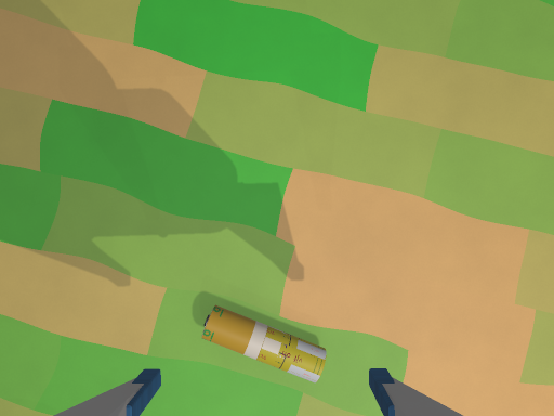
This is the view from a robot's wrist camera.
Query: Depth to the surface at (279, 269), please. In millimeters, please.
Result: 202 mm
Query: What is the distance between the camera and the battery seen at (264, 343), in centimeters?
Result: 18.4 cm
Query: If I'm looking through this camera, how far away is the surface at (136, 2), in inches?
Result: 8.0 in
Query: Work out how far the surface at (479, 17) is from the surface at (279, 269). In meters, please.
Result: 0.184 m
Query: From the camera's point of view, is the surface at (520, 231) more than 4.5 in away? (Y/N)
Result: Y
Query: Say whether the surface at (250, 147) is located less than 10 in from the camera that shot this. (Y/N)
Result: Y
